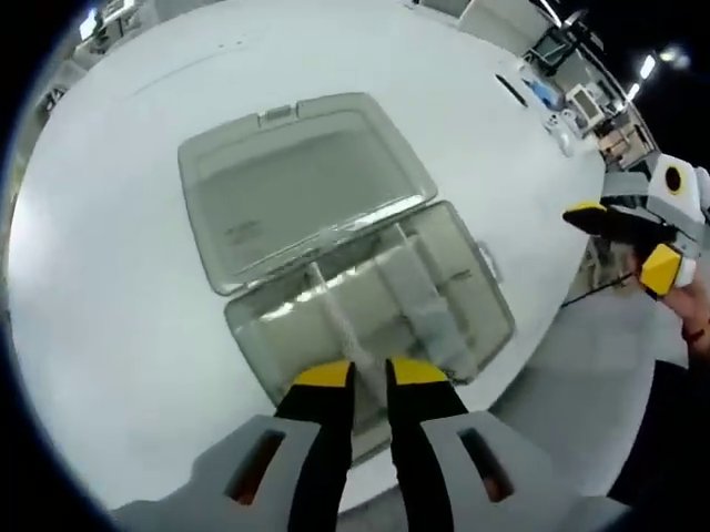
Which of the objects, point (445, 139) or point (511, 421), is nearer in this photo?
point (511, 421)

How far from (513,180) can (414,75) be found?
22.0cm

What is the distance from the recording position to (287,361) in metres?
0.142

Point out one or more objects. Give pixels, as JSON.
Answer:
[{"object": "translucent divider", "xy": [338, 321]}, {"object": "clear plastic organizer box", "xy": [371, 305]}]

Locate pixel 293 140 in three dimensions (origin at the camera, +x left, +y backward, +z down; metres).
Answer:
(0.053, -0.153, -0.087)

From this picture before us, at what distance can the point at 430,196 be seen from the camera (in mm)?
163

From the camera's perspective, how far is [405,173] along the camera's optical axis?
0.166 metres

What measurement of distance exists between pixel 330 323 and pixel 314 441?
0.356 ft

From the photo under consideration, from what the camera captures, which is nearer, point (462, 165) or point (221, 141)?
point (221, 141)

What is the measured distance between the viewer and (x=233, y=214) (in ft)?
0.421

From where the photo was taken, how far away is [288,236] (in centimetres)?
13.6

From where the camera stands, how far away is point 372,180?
0.160m

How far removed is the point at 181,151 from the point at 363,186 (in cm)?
13.8

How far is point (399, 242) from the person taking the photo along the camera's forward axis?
0.139 meters

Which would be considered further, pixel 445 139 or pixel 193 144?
pixel 445 139

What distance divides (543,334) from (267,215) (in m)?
0.314

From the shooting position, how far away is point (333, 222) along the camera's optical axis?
0.474 ft

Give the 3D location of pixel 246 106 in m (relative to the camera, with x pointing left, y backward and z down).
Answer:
(0.126, -0.191, -0.162)
